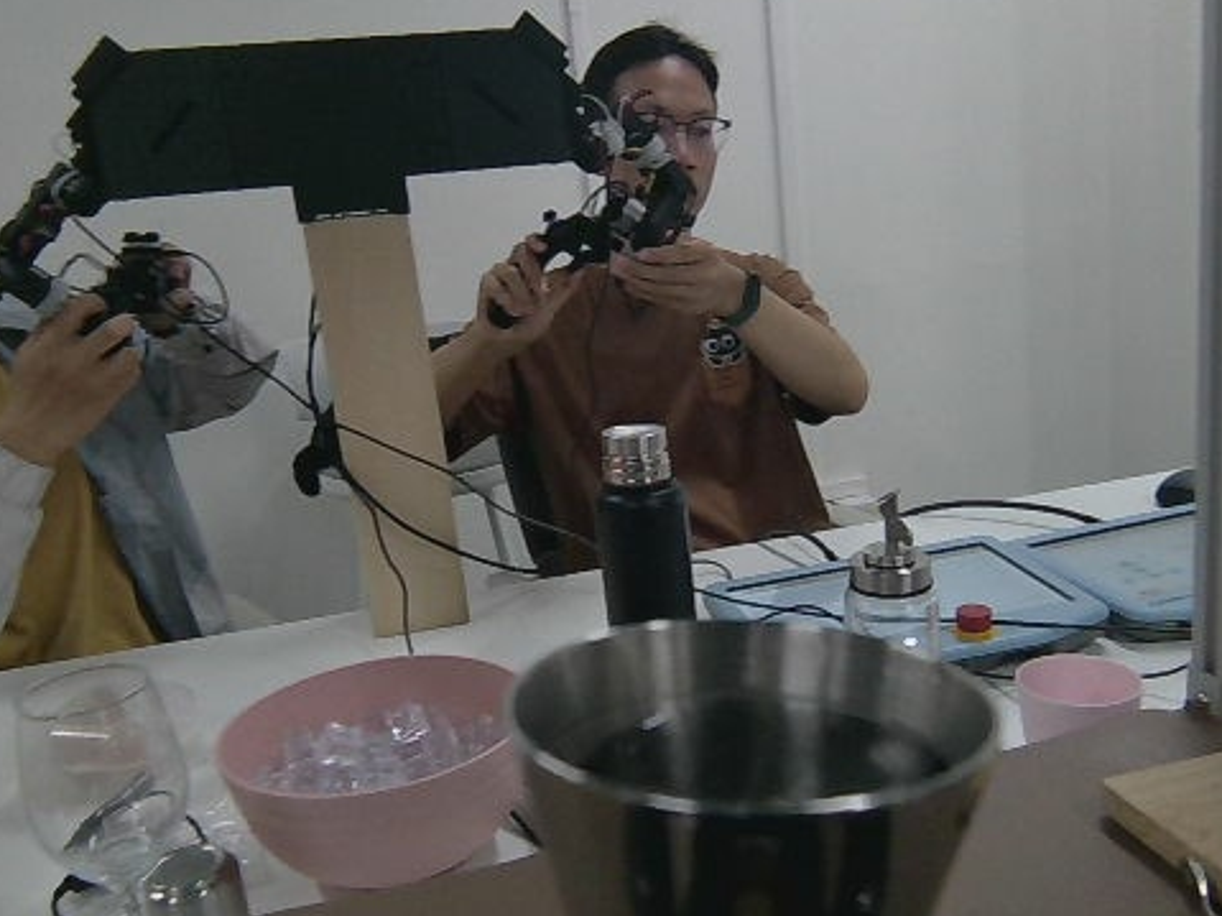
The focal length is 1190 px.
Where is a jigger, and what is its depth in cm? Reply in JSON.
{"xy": [723, 753], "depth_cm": 15.8}
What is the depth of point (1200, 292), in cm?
58.9
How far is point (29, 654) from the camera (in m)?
1.222
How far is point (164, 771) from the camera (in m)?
0.581
